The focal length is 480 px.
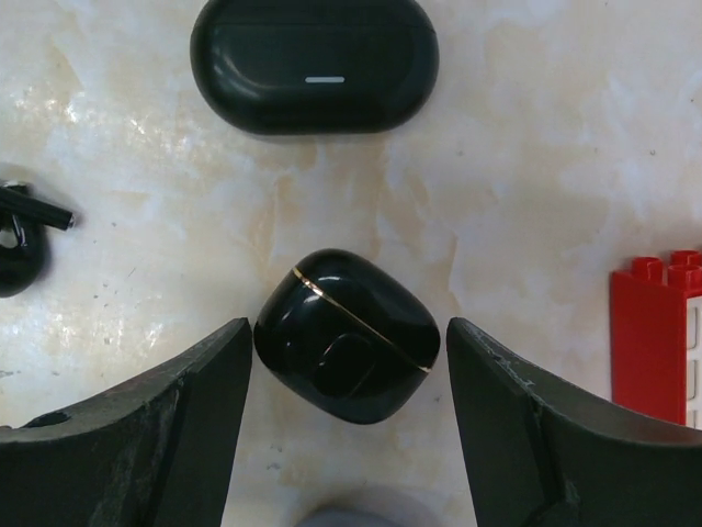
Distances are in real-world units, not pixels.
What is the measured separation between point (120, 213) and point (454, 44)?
0.377 feet

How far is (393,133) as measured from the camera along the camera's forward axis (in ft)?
0.493

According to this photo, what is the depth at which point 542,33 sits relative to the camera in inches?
6.01

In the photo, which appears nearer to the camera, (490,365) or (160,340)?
(490,365)

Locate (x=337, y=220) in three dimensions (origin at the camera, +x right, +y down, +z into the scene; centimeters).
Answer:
(-0.4, -1.4, 15.2)

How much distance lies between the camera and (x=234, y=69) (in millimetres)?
119

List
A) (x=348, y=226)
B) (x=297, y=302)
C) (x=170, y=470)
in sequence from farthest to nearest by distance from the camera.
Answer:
(x=348, y=226)
(x=297, y=302)
(x=170, y=470)

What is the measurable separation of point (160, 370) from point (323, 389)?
0.155ft

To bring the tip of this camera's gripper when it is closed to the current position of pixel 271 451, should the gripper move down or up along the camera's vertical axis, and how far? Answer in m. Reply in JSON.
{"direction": "down", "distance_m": 0.043}

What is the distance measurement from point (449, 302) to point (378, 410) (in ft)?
0.153

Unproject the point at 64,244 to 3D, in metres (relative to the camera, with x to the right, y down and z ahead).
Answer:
(-0.084, -0.006, 0.140)

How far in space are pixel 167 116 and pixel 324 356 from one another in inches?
3.26

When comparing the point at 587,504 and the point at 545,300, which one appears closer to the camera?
the point at 587,504

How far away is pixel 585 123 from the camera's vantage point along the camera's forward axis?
16.0 cm

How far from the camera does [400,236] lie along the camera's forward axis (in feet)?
0.513

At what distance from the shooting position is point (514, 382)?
0.093 meters

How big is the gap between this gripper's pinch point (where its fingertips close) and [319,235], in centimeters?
3.2

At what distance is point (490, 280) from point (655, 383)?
6.5cm

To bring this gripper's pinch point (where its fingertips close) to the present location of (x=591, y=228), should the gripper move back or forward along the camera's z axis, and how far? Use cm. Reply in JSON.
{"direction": "forward", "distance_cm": 1.8}

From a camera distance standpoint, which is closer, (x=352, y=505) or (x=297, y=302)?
(x=297, y=302)

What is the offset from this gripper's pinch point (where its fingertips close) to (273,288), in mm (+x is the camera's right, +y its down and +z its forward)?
(-24, -14, 4)

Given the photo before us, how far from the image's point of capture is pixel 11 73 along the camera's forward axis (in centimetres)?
13.1

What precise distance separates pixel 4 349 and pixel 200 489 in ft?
0.281

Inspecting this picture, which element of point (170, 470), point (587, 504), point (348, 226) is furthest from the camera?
point (348, 226)

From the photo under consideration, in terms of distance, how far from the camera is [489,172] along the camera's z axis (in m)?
0.158

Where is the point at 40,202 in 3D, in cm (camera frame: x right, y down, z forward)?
(-8.5, -1.7, 13.1)

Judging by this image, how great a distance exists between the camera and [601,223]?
16.8cm
